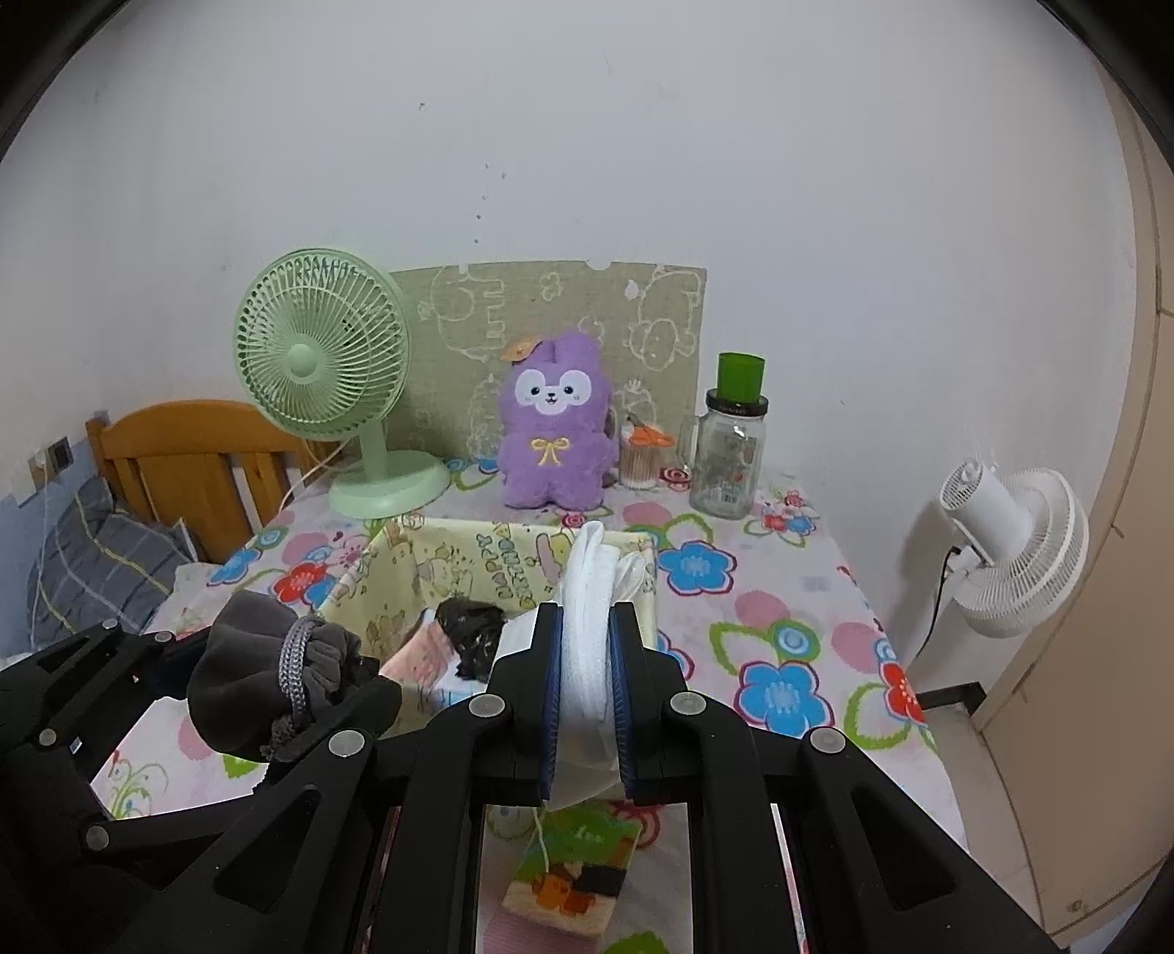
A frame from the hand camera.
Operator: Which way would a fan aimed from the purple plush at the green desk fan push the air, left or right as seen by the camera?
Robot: left
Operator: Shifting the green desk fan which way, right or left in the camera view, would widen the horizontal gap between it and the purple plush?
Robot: left
